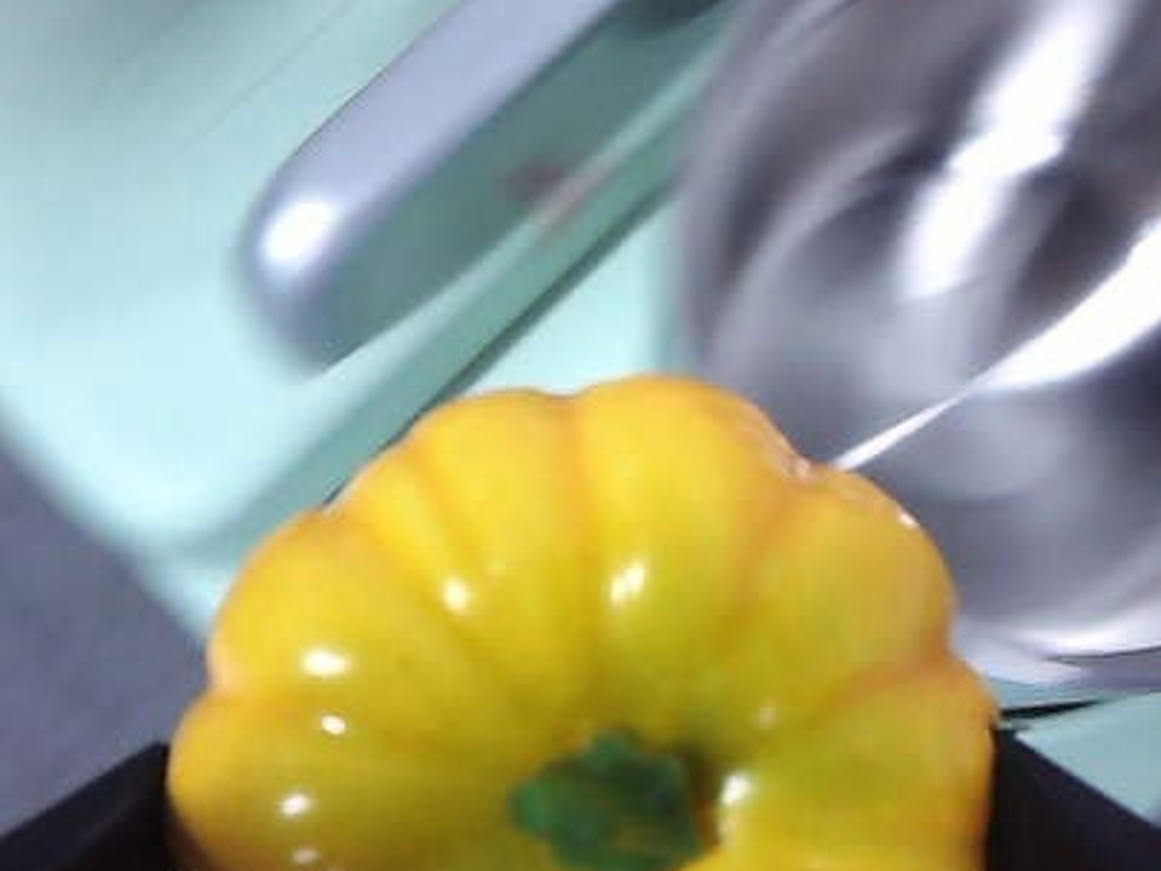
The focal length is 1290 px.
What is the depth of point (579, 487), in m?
0.10
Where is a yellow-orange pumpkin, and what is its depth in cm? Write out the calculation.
Pixel: (593, 766)
Edge pixels: (170, 771), (990, 771)
Span in the image = 990 - 170 = 820 px
Real span ≈ 6.7 cm
Depth = focal length × real span / span in the image = 1290 × 6.7 / 820 = 10.5 cm
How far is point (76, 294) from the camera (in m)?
0.28
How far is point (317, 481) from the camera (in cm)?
29.2
